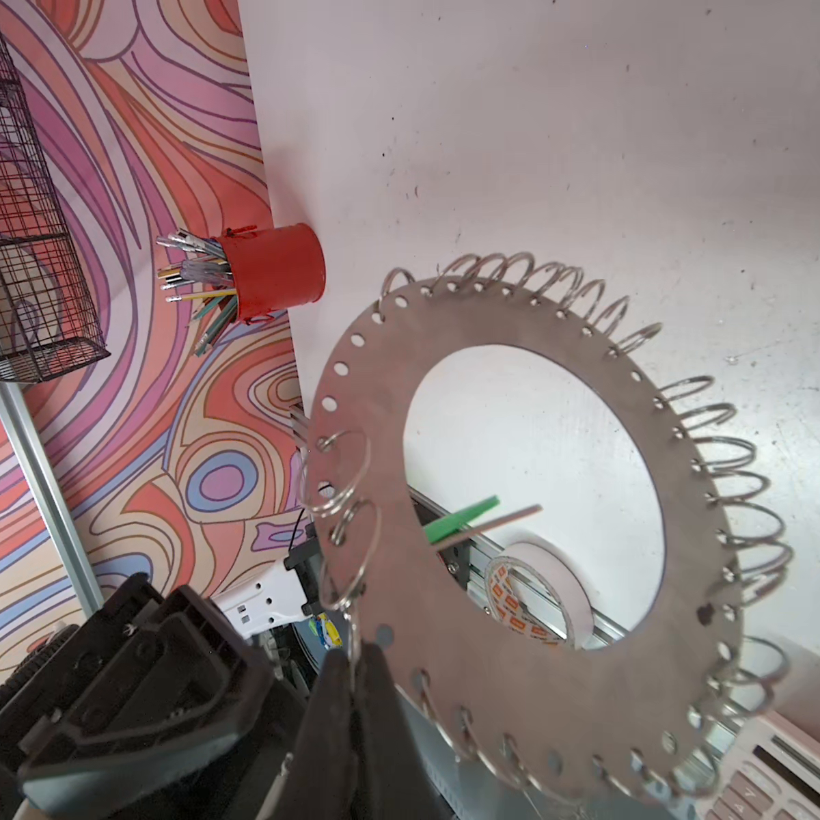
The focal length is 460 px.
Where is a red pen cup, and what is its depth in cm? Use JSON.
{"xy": [275, 257], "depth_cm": 52.3}
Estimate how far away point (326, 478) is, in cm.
11.6
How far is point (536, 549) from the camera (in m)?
0.387
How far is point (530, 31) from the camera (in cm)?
27.4
